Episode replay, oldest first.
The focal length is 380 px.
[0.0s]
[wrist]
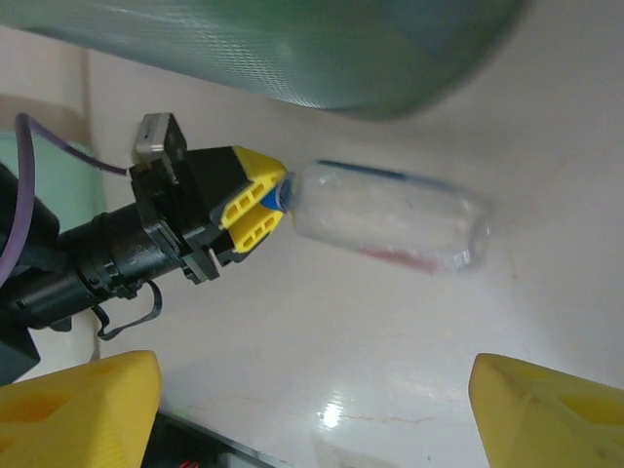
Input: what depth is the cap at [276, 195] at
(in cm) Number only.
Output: 29
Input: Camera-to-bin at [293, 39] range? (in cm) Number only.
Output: 16
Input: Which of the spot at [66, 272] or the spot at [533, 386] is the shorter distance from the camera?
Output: spot at [533, 386]
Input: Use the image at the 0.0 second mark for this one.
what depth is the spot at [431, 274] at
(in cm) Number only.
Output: 28
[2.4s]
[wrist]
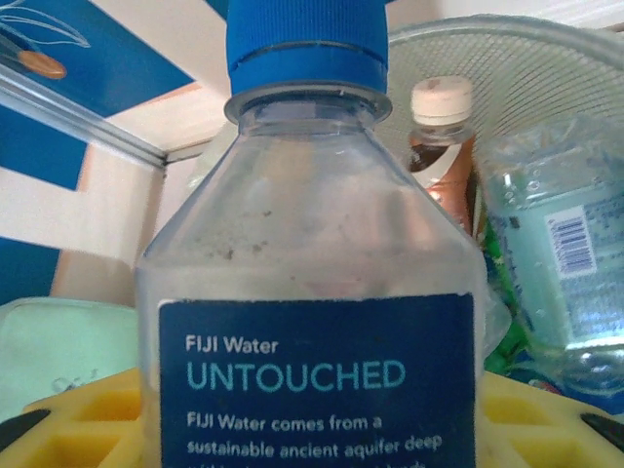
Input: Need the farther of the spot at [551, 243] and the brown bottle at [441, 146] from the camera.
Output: brown bottle at [441, 146]
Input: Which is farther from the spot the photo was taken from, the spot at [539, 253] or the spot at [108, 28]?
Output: spot at [108, 28]
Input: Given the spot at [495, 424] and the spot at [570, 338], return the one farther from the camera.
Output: spot at [570, 338]
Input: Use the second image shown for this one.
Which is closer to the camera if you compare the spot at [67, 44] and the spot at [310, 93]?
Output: spot at [310, 93]
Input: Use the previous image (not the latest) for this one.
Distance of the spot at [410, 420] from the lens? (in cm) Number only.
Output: 30
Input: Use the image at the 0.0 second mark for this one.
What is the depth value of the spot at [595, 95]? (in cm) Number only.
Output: 22
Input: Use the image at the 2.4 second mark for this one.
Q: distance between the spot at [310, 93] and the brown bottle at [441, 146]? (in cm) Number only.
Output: 16
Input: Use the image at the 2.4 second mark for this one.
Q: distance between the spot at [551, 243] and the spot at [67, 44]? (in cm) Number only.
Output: 63
